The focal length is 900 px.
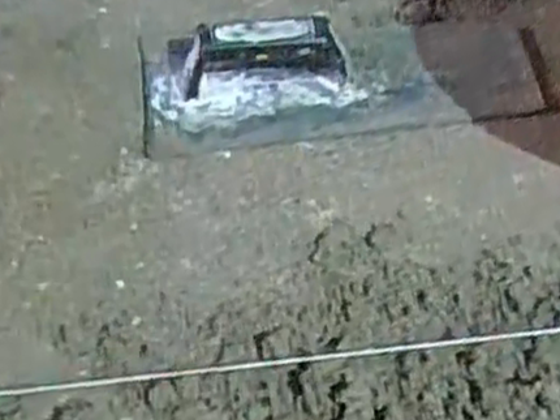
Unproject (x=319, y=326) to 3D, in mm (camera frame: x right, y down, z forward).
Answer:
(24, 71, 549)

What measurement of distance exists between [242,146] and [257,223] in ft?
0.236

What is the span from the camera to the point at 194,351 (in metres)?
0.531

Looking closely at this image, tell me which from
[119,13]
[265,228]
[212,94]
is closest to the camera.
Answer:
[265,228]

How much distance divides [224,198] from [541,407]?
246 millimetres

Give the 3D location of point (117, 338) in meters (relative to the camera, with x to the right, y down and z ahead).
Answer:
(-0.098, 0.078, 0.549)

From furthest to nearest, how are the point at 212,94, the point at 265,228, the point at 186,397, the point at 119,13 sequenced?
the point at 119,13, the point at 212,94, the point at 265,228, the point at 186,397

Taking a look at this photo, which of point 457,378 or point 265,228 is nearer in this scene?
point 457,378

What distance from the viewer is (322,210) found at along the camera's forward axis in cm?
60.5

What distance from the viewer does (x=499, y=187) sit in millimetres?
622

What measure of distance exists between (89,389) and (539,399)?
255 millimetres

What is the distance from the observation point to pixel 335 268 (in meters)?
0.581

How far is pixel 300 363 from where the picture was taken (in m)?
0.520

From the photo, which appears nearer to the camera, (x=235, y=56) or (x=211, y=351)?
(x=211, y=351)

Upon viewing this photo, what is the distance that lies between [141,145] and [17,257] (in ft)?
0.386

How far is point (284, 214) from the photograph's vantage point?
1.988ft

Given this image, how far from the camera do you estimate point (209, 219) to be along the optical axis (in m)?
0.608

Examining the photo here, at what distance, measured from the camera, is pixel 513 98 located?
0.671 meters

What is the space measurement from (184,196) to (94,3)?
0.220m

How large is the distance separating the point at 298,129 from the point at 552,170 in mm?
185

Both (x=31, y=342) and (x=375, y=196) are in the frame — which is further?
(x=375, y=196)

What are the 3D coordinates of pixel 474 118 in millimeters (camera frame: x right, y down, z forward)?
(144, -68, 662)

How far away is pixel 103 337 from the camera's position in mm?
551
